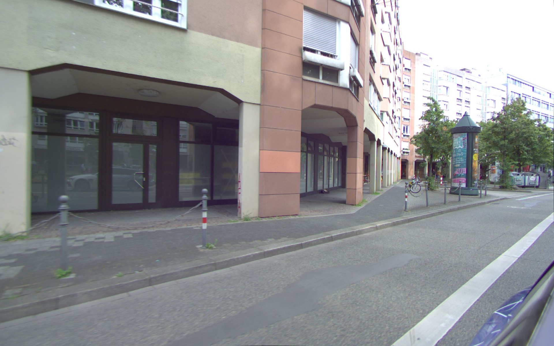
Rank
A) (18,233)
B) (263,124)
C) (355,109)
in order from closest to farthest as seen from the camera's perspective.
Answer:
(18,233) < (263,124) < (355,109)

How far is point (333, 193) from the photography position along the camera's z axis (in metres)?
15.9

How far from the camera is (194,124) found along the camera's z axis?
36.5ft

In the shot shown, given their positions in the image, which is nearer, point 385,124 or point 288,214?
point 288,214

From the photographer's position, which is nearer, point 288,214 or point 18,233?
point 18,233

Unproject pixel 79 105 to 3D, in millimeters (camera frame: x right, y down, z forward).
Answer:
(-5589, -1788, 8248)

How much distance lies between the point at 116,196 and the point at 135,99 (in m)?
2.96

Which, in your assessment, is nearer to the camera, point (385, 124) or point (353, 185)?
point (353, 185)

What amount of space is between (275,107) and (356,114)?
407cm

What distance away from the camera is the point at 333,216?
8557 mm

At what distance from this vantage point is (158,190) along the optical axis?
370 inches

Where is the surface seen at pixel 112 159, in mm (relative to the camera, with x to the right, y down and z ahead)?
(-4894, -305, 8716)

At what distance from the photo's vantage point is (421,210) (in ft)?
34.9

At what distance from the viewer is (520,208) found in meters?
12.3

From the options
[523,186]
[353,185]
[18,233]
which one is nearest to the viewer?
[18,233]

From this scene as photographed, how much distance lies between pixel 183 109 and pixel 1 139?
16.4ft

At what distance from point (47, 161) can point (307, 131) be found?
32.9 ft

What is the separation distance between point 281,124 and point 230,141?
9.38 feet

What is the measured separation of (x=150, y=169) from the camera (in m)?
9.27

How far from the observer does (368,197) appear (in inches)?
560

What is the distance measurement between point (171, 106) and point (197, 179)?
2.53m

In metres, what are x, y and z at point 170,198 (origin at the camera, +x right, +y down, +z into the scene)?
(-3.44, 0.93, 9.54)

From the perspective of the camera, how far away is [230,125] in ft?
34.7
